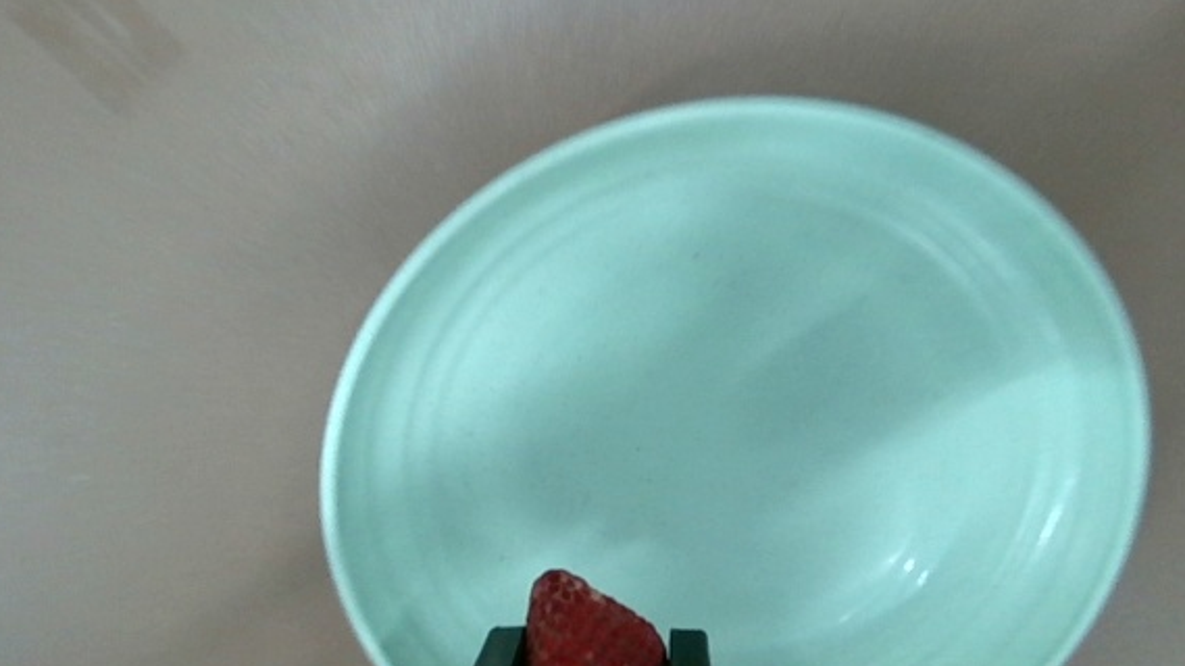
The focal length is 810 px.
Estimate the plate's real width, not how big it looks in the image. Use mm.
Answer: My estimate is 188 millimeters.
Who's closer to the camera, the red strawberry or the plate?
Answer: Should be the red strawberry.
